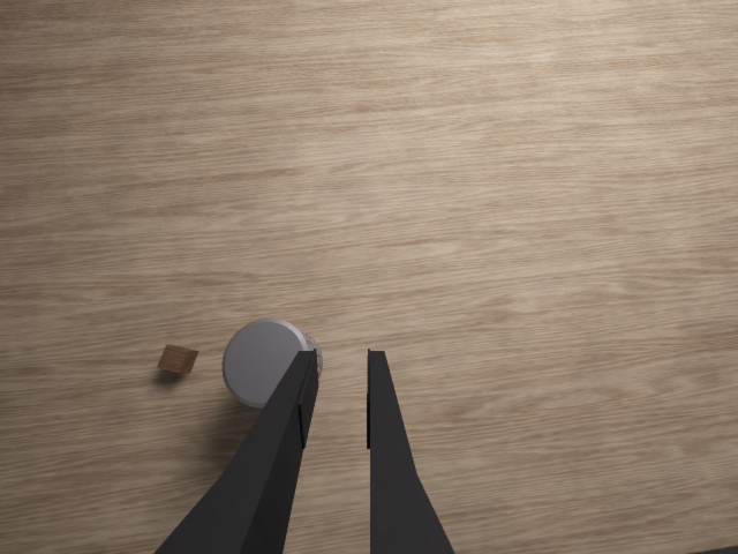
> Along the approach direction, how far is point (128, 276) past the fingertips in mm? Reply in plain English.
About 275 millimeters.
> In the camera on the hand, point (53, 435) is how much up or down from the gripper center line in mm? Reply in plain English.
211 millimeters down.
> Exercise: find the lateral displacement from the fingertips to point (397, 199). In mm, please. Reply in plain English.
46 millimeters to the right, approximately.
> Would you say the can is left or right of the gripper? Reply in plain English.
I'd say left.
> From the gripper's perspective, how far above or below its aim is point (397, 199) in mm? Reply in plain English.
Shift 17 millimeters up to line up.
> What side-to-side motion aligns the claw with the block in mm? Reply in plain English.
Something like 197 millimeters to the left.
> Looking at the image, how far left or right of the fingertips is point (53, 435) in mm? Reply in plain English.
Best guess: 332 millimeters to the left.
